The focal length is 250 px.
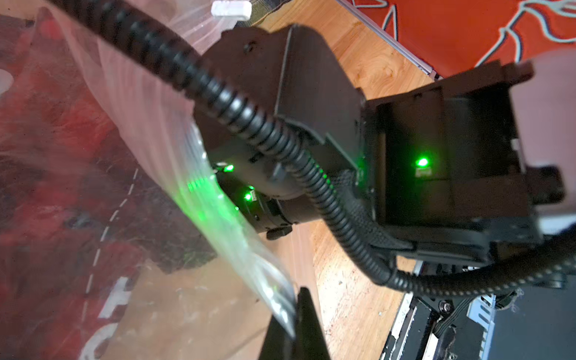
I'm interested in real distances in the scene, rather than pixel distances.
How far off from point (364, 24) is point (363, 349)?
466 mm

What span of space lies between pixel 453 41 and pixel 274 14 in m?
0.341

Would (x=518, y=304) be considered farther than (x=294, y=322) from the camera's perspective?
Yes

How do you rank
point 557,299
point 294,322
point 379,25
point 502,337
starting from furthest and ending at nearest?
point 379,25
point 557,299
point 502,337
point 294,322

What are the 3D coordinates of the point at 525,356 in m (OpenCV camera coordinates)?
(0.315, 0.218, 0.338)

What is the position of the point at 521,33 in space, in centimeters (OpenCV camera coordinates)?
(38.5, -22.6, 38.3)

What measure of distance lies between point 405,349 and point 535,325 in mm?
212

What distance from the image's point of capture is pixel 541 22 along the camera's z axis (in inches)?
14.10

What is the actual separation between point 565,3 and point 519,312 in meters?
0.417

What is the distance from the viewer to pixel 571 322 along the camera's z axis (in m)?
0.368

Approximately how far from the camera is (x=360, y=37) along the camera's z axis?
1.367 feet

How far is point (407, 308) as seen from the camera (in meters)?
0.319

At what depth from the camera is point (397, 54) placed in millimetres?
428

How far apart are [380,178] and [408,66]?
0.417m

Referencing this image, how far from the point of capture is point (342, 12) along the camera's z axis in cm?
42.4

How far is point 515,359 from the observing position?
33.4 cm

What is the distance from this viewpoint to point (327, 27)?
1.333 feet

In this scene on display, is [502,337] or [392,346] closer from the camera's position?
[392,346]

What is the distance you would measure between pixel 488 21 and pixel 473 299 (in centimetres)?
41.6

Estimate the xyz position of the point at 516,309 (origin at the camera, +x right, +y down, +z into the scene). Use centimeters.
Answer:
(32.0, 16.9, 35.3)

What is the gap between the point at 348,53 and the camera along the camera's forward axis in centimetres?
40.1

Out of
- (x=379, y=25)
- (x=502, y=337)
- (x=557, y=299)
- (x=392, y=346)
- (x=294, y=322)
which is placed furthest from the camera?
(x=379, y=25)

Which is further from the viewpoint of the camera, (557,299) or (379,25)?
(379,25)
